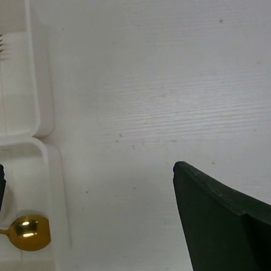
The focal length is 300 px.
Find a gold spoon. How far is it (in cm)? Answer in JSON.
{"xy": [28, 232], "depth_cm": 32.1}
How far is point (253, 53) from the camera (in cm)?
31.3
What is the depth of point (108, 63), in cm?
33.1
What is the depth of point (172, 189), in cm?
31.4
